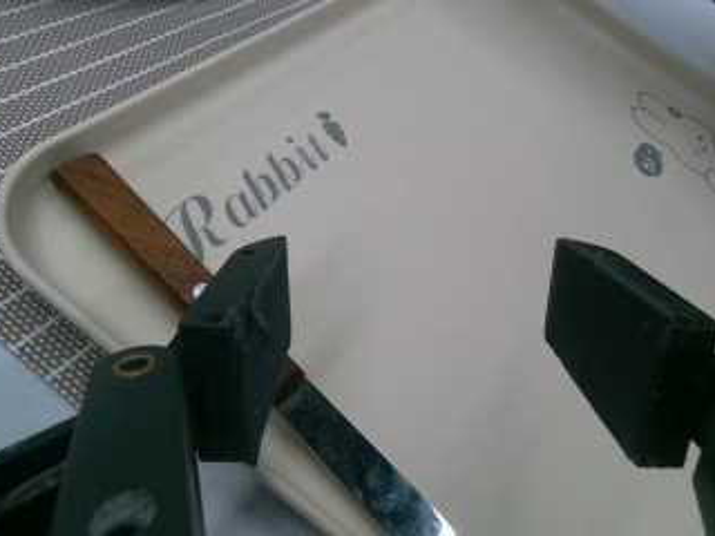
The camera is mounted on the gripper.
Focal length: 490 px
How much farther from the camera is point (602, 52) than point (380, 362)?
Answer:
16.9 centimeters
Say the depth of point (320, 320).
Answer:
16.1 centimeters
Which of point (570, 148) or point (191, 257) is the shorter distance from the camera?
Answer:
point (191, 257)
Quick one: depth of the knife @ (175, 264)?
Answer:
14.4 centimeters
